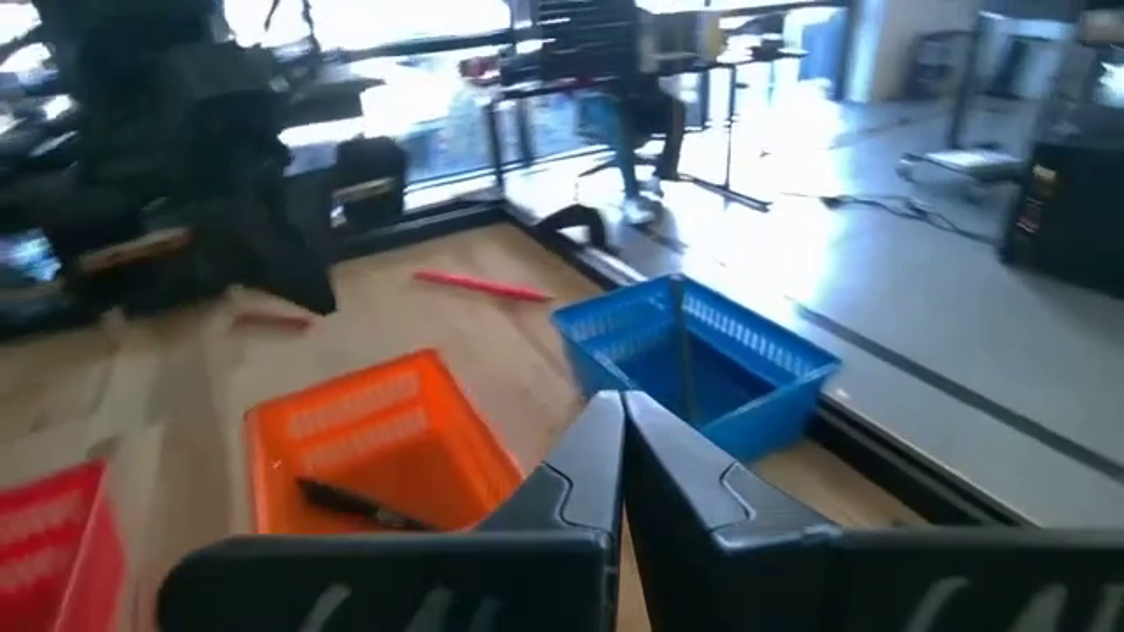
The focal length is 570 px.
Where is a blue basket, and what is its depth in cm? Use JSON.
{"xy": [664, 341], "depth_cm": 43.2}
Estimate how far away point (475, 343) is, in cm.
47.4
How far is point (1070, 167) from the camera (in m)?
2.062
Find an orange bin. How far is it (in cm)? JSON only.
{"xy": [380, 432], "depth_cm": 35.6}
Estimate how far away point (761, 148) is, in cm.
399.7
